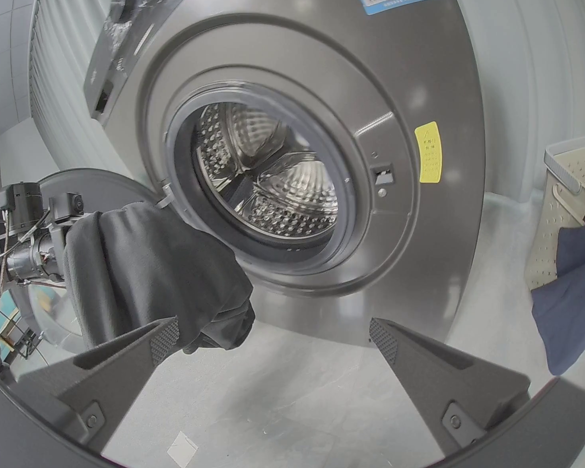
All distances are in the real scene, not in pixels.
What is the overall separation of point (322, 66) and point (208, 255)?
20.9 cm

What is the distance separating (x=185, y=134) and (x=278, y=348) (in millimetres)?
602

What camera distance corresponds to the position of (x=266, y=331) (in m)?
0.644

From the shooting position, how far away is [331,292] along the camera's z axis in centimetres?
37.0

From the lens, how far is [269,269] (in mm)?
401

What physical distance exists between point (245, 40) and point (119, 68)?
22.9 centimetres

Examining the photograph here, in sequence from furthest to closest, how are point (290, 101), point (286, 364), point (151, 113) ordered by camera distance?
point (286, 364) > point (151, 113) > point (290, 101)

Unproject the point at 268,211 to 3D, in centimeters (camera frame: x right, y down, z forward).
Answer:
(-6.2, -5.9, 53.6)

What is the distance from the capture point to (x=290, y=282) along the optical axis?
415 millimetres

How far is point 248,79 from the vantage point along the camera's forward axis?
0.576ft

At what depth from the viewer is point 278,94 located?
17.6 centimetres

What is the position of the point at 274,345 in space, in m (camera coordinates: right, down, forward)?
(-0.050, 0.342, 0.594)

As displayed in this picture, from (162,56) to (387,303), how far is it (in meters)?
0.489

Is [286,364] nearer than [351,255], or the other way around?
[351,255]

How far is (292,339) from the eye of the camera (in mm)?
589

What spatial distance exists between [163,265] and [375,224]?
22.9cm

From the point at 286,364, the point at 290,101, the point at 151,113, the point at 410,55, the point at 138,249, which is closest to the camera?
the point at 410,55

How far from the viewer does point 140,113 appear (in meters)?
0.248

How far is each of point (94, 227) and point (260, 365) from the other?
577mm

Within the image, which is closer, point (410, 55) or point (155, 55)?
point (410, 55)

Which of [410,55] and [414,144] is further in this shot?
[414,144]

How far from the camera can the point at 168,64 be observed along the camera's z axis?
0.182 meters

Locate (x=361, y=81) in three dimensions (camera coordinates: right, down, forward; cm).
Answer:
(6.1, -12.6, 14.3)
